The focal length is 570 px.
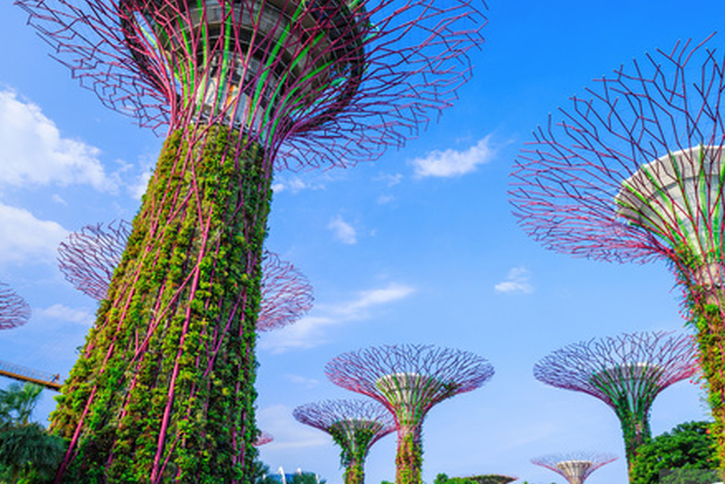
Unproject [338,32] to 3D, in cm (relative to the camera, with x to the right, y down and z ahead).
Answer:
(-46, -424, 1190)

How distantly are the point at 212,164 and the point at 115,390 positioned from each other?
4.42 metres

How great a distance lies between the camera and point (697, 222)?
37.6 ft

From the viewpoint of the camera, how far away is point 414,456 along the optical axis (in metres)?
22.4

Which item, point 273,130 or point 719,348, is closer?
point 719,348

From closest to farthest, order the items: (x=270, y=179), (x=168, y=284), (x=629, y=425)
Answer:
(x=168, y=284) < (x=270, y=179) < (x=629, y=425)

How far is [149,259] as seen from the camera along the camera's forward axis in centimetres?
1044

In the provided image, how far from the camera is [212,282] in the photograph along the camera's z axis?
10332mm

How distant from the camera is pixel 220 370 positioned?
998 centimetres

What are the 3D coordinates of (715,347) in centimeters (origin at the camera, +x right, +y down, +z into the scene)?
(671, 199, 1033)

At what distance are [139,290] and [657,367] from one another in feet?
71.9

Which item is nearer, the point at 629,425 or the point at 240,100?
the point at 240,100

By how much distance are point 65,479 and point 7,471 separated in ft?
2.50

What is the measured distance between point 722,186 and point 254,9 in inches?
396

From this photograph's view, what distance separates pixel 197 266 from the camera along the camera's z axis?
1032cm

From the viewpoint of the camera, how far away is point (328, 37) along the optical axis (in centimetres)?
1254

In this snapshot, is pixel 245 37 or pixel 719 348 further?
pixel 245 37

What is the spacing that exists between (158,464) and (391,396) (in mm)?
15670

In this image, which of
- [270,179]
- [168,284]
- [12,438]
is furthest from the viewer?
[270,179]

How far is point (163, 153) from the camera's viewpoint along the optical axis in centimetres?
1164

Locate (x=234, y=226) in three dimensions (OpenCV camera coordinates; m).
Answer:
(-2.40, -0.28, 10.99)

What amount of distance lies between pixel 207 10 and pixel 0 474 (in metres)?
9.20

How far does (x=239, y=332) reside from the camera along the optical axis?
10481 mm
